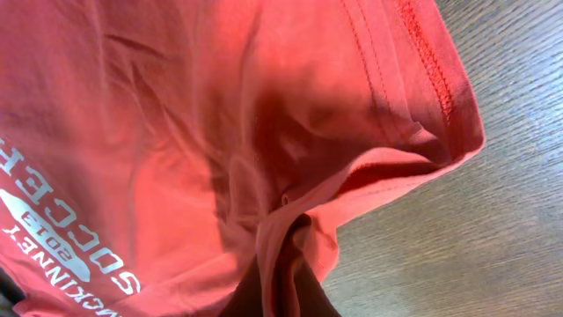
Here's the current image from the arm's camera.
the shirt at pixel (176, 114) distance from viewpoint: 193 mm
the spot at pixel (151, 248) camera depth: 276 mm
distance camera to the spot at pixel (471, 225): 160 mm
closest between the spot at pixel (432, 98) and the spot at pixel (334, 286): the spot at pixel (432, 98)
